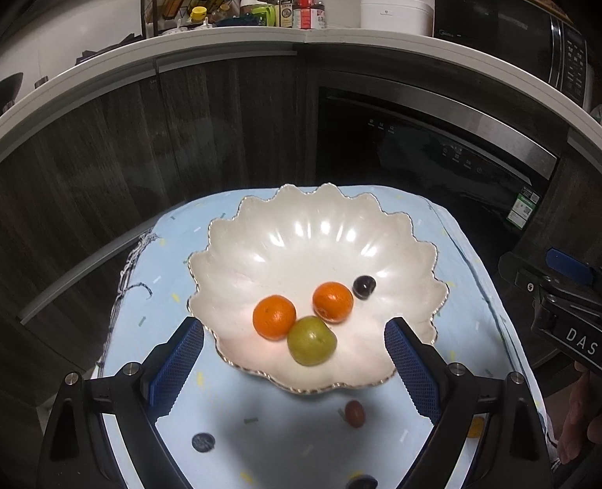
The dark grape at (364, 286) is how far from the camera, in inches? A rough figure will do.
11 inches
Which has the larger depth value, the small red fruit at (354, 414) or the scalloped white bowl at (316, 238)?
the scalloped white bowl
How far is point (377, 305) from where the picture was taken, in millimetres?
276 millimetres
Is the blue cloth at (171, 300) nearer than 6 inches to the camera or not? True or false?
false
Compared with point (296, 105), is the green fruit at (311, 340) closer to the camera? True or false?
true
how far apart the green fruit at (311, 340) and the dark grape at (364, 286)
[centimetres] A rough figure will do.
10 centimetres
